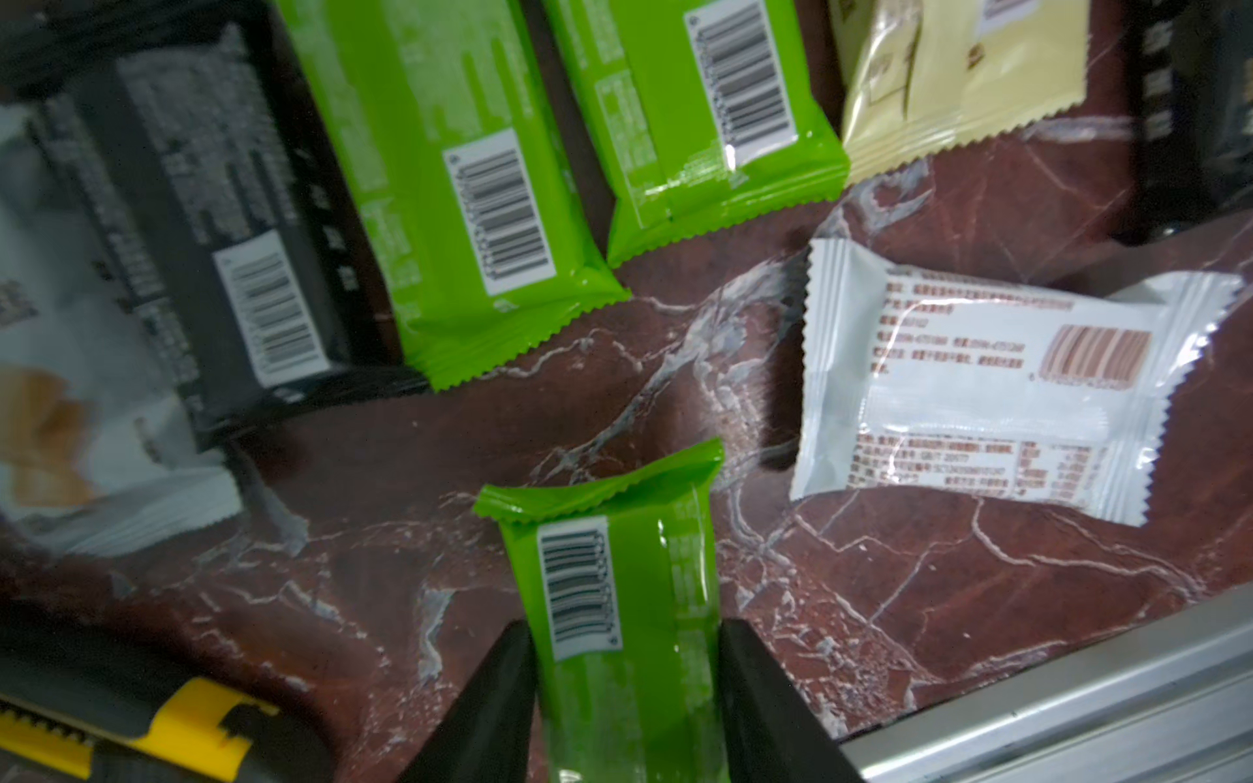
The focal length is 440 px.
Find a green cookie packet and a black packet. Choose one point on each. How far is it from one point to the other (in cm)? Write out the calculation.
Green cookie packet: at (715, 139), depth ≈ 8.4 cm
Black packet: at (176, 137), depth ≈ 8.3 cm
Difference in the image plane ≈ 10.2 cm
Depth difference = 8.4 − 8.3 = 0.1 cm
Distance = √(difference in the image plane² + depth difference²) = √(10.2² + 0.1²) = 10.2 cm
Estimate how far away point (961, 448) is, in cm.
9.8
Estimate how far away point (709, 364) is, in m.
0.110
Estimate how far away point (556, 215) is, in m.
0.087
